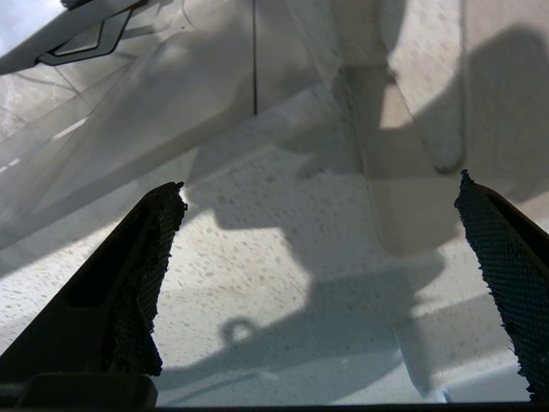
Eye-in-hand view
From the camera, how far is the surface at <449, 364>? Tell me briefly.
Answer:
The surface at <449, 364> appears at a camera distance of 21.8 cm.
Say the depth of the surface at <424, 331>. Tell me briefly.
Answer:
From the viewpoint of this photo, the surface at <424, 331> is 23.8 cm away.
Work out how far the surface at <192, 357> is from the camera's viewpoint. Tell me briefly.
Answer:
The camera sees the surface at <192, 357> at a depth of 27.0 cm.
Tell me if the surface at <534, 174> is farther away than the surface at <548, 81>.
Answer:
Yes.
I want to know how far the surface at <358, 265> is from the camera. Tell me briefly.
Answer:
The estimated depth of the surface at <358, 265> from the camera is 21.9 cm.
